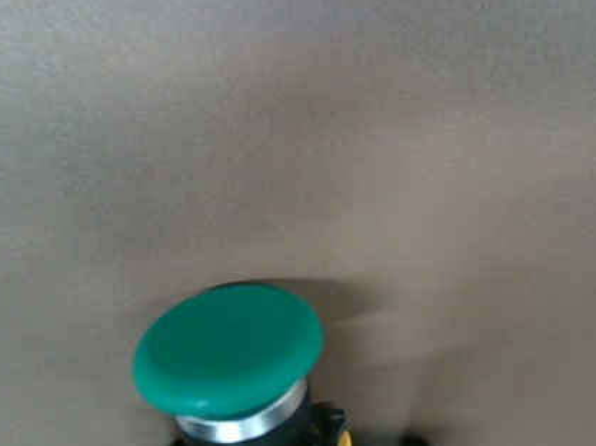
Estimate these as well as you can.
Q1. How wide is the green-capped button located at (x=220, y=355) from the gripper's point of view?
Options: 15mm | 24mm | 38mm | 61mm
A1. 38mm

